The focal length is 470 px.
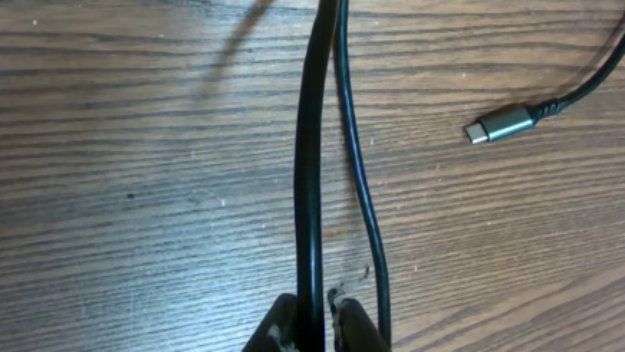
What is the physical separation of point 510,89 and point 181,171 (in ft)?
0.47

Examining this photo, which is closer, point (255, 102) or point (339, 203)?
point (255, 102)

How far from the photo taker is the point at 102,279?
0.591 ft

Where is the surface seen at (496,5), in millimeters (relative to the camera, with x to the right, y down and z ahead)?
(76, -71, 188)

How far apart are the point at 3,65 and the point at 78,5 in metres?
0.03

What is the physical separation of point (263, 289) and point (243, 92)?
8.5 centimetres

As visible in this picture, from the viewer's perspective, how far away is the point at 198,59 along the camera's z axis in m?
0.16

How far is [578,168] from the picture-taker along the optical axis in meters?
0.23

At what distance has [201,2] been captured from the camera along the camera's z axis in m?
0.16

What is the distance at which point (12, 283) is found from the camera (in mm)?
171

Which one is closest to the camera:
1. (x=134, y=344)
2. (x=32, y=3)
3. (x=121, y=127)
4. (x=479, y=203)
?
(x=32, y=3)

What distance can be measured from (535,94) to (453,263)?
89mm

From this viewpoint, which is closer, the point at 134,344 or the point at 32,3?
the point at 32,3

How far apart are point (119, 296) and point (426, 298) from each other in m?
0.14

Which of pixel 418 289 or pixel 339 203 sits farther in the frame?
pixel 418 289

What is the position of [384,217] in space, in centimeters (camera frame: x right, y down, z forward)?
(3.2, 1.8, 20.8)

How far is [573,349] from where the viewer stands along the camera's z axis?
0.28 m

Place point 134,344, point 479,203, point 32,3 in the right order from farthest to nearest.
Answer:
point 479,203, point 134,344, point 32,3

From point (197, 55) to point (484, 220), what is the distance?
0.502 ft

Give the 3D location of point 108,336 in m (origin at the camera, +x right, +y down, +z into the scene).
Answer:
(-0.080, 0.063, 0.189)

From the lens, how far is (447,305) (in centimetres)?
23.7

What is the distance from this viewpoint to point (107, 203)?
171 millimetres

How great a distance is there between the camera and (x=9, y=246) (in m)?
0.17
